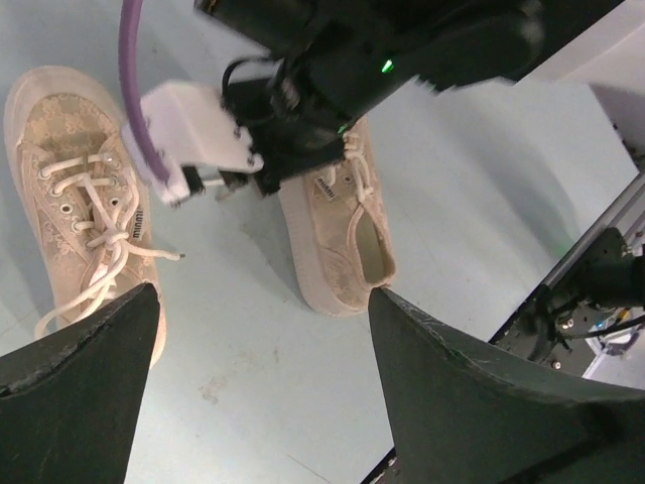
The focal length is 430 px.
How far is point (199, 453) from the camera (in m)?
0.367
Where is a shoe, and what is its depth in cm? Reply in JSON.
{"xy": [333, 206], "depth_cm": 37.9}
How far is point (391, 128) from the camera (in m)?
0.501
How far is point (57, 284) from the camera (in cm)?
29.2
